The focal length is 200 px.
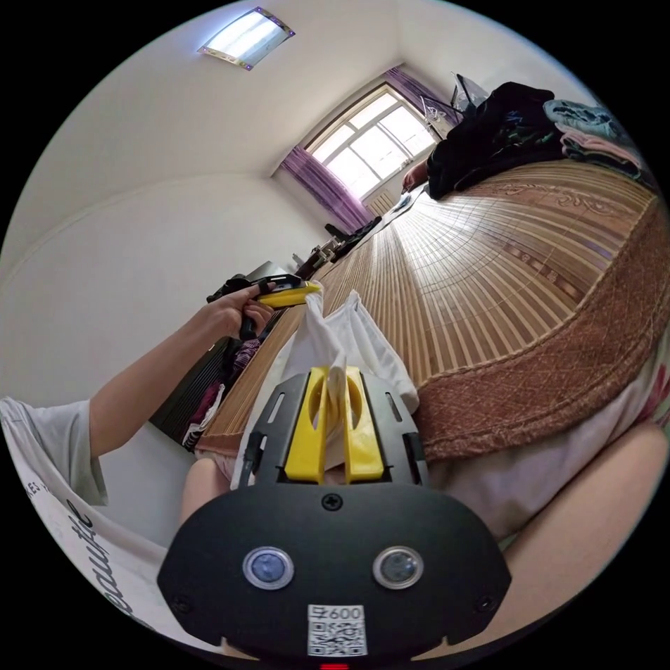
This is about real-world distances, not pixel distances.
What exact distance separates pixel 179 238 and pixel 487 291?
3.999 metres

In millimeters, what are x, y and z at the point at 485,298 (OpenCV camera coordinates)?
(239, -61, 261)

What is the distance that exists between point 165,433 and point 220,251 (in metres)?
3.009

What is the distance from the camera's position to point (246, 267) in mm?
3334

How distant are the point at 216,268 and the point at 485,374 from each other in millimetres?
3634

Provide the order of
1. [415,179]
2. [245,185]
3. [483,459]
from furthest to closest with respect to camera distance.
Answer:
1. [245,185]
2. [415,179]
3. [483,459]

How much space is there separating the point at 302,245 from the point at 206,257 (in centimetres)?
263.1

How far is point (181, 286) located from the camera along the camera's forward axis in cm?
234.1

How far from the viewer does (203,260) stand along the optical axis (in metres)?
2.765

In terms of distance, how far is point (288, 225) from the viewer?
4.885 m

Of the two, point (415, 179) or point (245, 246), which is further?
point (245, 246)

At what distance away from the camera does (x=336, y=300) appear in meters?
0.866

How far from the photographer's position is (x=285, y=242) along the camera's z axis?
4.448 metres

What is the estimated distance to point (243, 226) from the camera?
147.12 inches

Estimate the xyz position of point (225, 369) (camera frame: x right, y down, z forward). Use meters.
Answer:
(-1.155, 0.347, 1.893)

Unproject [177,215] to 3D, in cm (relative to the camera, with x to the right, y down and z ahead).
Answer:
(-292.8, -229.1, 263.8)

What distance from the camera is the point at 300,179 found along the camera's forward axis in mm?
5360

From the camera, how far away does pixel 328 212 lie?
590.6 centimetres

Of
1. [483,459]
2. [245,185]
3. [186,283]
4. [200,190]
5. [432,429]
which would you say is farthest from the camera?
[245,185]

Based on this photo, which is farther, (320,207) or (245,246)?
(320,207)

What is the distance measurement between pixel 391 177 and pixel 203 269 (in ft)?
19.046

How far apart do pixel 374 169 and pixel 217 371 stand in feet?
22.321

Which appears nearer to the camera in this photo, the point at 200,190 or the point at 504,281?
the point at 504,281
